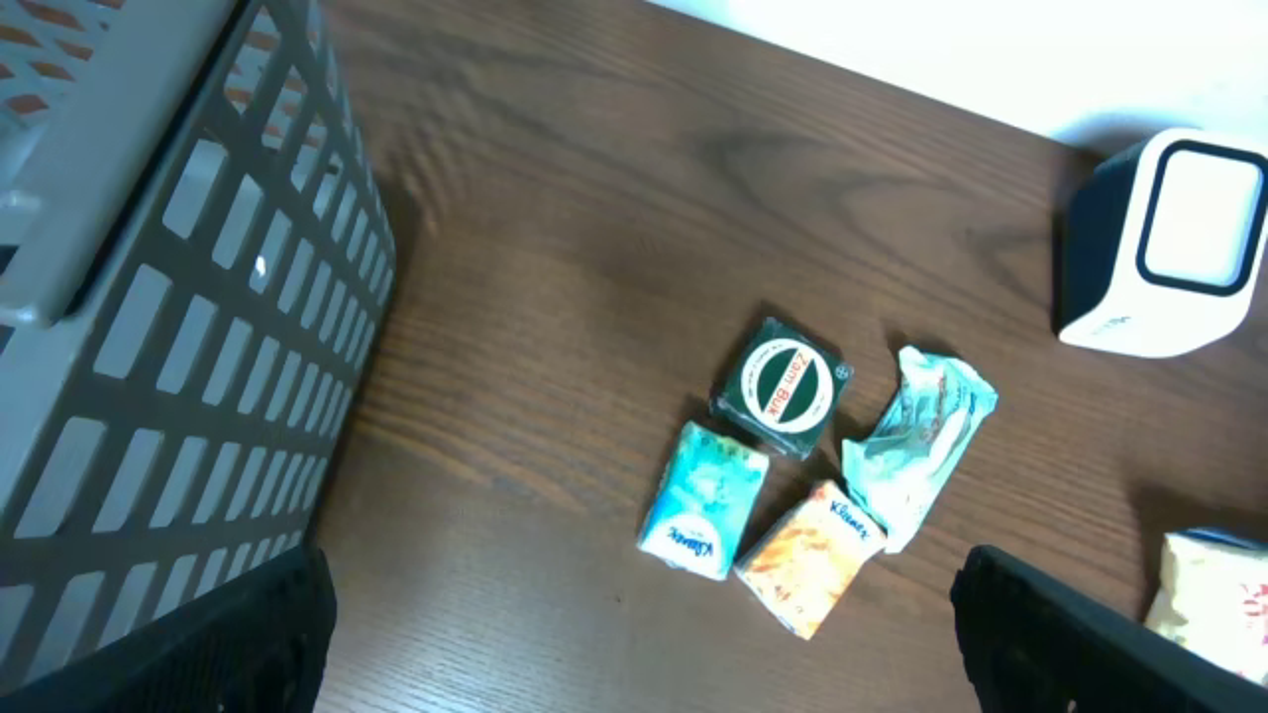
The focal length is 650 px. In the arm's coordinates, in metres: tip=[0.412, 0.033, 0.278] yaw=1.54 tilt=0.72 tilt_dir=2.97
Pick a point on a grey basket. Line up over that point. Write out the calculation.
Grey basket: pixel (201, 246)
Where the gripper would land: (573, 541)
Gap right in the picture ≈ -0.104 m
Gap up in the picture ≈ 0.076 m
Picture right, in the arm's axes = (cos(yaw), sin(yaw)) = (cos(1.54), sin(1.54)) = (0.031, 1.000)
Picture up, in the arm's axes = (-sin(yaw), cos(yaw)) = (-1.000, 0.031)
Move = gap right · picture right + gap up · picture up = -0.104 · (0.031, 1.000) + 0.076 · (-1.000, 0.031) = (-0.079, -0.102) m
New position = tip + move = (0.412, 0.033) + (-0.079, -0.102) = (0.333, -0.069) m
Length of the move = √((-0.079)² + (-0.102)²) = 0.129 m
Lined up before the move (within 0.02 m)? 0.129 ≥ 0.02, so no
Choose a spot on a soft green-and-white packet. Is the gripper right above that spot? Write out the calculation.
Soft green-and-white packet: pixel (896, 466)
Where the gripper would land: (573, 541)
Gap right in the picture ≈ 0.179 m
Gap up in the picture ≈ 0.044 m
Picture right, in the arm's axes = (cos(yaw), sin(yaw)) = (cos(1.54), sin(1.54)) = (0.031, 1.000)
Picture up, in the arm's axes = (-sin(yaw), cos(yaw)) = (-1.000, 0.031)
Move = gap right · picture right + gap up · picture up = 0.179 · (0.031, 1.000) + 0.044 · (-1.000, 0.031) = (-0.038, 0.180) m
New position = tip + move = (0.412, 0.033) + (-0.038, 0.180) = (0.374, 0.213) m
Length of the move = √((-0.038)² + 0.180²) = 0.184 m
Lined up (within 0.02 m)? 0.184 ≥ 0.02, so no
